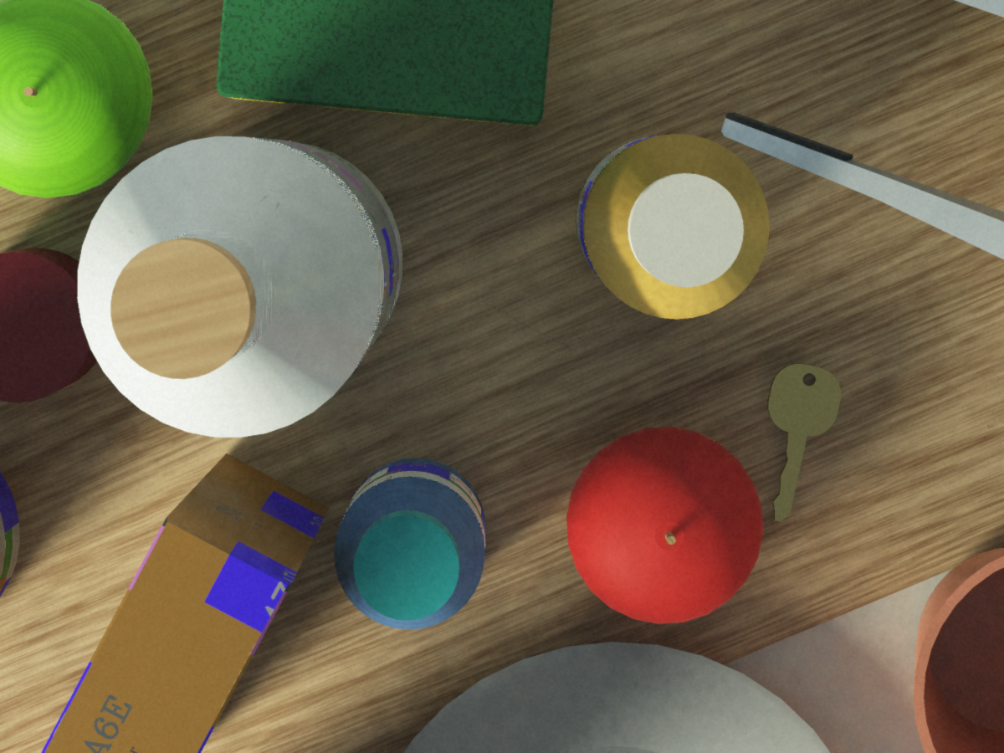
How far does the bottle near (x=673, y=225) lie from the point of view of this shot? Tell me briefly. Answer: Close to 806 millimetres.
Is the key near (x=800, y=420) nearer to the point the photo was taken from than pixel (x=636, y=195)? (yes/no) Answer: no
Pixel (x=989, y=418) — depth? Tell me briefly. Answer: 958 millimetres or so.
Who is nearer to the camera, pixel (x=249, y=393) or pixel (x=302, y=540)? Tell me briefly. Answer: The closer one is pixel (x=249, y=393).
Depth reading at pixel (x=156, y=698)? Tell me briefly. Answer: 789 millimetres or so.
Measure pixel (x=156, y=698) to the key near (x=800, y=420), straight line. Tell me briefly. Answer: Around 256 millimetres.
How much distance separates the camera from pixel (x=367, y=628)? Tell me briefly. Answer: Close to 963 millimetres.
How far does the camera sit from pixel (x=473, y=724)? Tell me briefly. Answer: 949 millimetres, roughly.
